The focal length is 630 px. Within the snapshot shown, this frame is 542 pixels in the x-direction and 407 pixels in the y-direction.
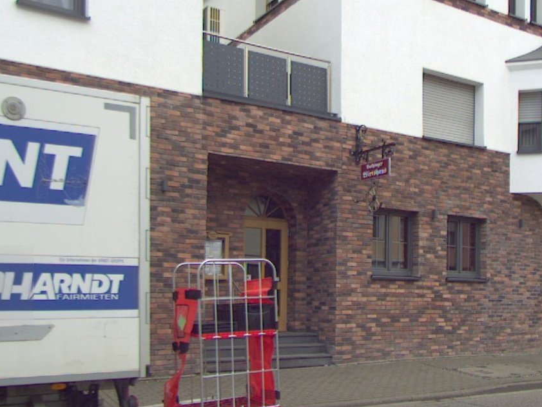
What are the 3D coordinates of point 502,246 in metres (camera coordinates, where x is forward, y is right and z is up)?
(13.78, 5.10, -0.91)

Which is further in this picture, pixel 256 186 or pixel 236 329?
pixel 256 186

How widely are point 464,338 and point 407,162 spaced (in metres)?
3.76

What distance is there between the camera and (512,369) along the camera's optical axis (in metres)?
10.8

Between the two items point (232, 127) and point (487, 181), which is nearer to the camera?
point (232, 127)

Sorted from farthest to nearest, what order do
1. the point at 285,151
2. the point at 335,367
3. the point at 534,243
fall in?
the point at 534,243 → the point at 285,151 → the point at 335,367

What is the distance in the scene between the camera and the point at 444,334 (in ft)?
41.6

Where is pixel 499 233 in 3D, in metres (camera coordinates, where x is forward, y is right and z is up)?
(13.71, 4.99, -0.63)

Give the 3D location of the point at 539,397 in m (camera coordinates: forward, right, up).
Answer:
(8.50, 3.75, -2.58)

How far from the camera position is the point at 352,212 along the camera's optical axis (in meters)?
11.7

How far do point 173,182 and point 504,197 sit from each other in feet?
25.3

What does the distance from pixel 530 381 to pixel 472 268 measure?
12.0ft

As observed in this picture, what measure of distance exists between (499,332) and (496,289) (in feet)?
3.00

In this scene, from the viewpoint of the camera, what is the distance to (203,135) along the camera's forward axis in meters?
10.4

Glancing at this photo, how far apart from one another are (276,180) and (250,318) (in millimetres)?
6495

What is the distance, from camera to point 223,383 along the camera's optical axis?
883 centimetres

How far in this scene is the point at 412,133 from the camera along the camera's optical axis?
12.7 meters

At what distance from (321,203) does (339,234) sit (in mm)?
664

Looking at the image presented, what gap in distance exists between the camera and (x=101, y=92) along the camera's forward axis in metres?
5.06

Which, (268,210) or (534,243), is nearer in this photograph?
(268,210)

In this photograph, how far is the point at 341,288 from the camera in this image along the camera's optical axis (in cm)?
1154

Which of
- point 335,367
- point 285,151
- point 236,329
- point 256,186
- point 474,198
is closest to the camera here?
point 236,329

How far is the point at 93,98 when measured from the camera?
16.4ft
